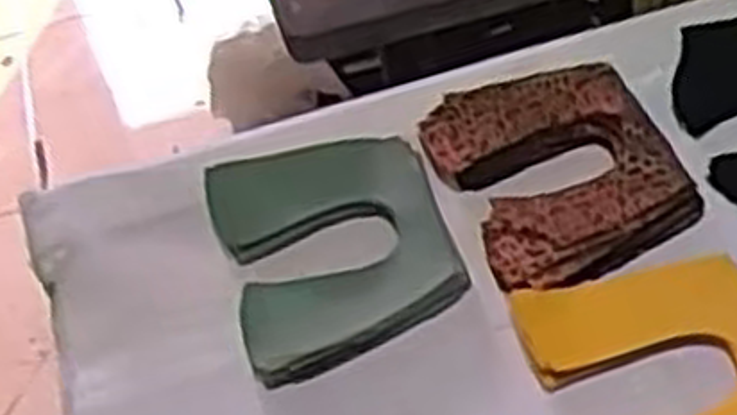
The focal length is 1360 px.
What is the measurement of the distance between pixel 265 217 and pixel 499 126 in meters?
0.156

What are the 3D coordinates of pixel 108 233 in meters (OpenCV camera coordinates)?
(-0.163, 0.016, 0.889)

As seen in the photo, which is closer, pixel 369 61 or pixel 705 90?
pixel 705 90

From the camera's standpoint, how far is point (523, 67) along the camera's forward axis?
901mm

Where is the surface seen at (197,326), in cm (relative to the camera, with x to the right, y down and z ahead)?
(-10.1, 7.1, 83.6)

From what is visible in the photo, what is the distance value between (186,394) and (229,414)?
1.40 inches

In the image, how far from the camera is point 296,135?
886 millimetres

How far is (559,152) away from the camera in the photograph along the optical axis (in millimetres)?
854

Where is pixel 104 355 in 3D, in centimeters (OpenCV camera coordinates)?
(-15.6, 8.8, 84.1)

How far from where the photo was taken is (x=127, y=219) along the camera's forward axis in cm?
88.6

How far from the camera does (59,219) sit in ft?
2.956

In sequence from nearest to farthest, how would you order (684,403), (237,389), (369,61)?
1. (684,403)
2. (237,389)
3. (369,61)

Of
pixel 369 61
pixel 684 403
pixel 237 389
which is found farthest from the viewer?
pixel 369 61

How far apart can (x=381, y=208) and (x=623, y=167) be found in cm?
15.1

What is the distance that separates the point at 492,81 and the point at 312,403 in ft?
0.854

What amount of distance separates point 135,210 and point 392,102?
176mm

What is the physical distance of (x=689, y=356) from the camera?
73.4 cm

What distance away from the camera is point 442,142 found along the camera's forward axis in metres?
0.858

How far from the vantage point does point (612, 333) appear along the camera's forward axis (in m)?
0.745

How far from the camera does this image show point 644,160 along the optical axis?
31.83 inches

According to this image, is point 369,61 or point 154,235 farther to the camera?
point 369,61

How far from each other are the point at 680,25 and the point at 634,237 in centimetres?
19.0
